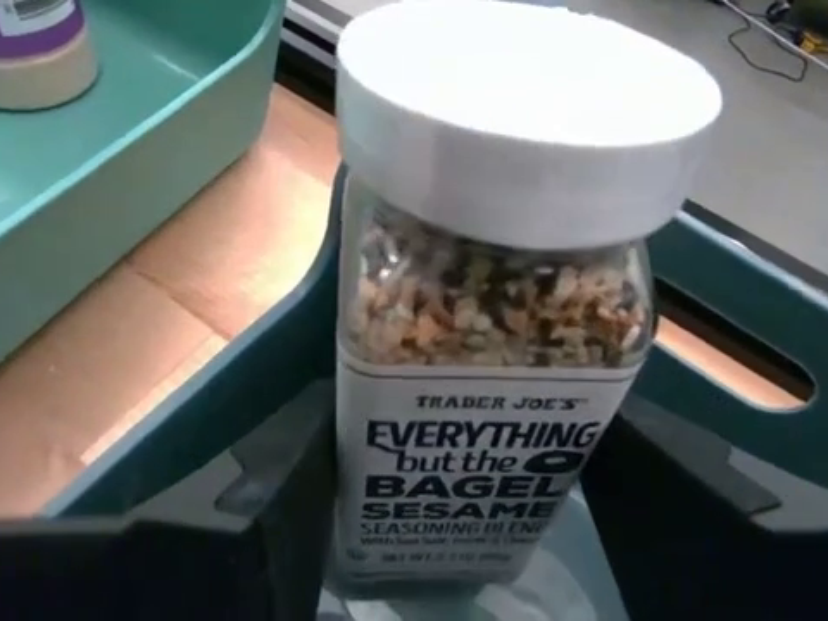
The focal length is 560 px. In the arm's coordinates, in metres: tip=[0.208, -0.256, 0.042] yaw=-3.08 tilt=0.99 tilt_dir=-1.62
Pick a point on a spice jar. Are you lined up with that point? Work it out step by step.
Spice jar: pixel (526, 114)
Spot straight below the gripper: (452, 406)
Offset right in the picture ≈ -0.008 m (measured in the arm's xy plane; from this camera angle, the point appears right of the landing spot)
Offset up in the picture ≈ -0.003 m
Picture right, in the arm's axes = (cos(yaw), sin(yaw)) = (cos(-3.08), sin(-3.08)) = (-0.998, -0.062)
Picture up, in the arm's axes = (-sin(yaw), cos(yaw)) = (0.062, -0.998)
Move = offset right * picture right + offset up * picture up = -0.008 * (-0.998, -0.062) + (-0.003) * (0.062, -0.998) = (0.008, 0.003) m
Target = tip + move = (0.208, -0.256) + (0.008, 0.003) = (0.216, -0.253) m
Distance to move = sqrt(0.008^2 + 0.003^2) = 0.009 m
Lined up (within 0.02 m)? 0.009 < 0.02, so yes
